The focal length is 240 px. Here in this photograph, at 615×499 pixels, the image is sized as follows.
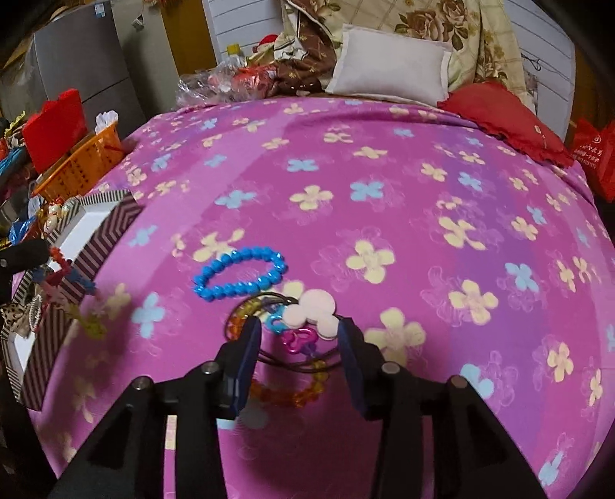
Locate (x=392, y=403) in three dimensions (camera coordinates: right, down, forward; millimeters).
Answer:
(29, 43, 58)

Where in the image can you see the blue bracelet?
(240,275)

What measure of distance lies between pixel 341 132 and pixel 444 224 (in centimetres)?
23.7

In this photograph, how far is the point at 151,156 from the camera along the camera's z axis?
43.0cm

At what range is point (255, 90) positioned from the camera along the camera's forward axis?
66.8 cm

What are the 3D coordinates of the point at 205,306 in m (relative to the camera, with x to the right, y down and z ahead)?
(-0.070, 0.033, 0.169)

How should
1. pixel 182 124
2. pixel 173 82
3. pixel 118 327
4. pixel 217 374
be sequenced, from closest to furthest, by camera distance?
pixel 217 374
pixel 118 327
pixel 182 124
pixel 173 82

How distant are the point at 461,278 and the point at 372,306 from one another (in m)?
0.080

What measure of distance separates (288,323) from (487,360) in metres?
0.142

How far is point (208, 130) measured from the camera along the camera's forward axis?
447mm

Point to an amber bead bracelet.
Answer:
[285, 395]

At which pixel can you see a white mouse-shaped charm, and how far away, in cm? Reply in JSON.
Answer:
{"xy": [311, 311], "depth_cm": 14.8}

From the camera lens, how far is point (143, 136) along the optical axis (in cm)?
55.2

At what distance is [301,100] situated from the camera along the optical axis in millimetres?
486

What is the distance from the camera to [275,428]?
0.111m

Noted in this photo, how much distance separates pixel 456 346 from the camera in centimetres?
12.3

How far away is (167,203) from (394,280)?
11.14 inches

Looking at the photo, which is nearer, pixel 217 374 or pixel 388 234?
pixel 217 374

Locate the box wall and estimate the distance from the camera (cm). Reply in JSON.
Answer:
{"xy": [96, 250], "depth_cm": 21.0}

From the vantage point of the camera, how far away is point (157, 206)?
275mm

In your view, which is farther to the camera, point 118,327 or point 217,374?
point 118,327
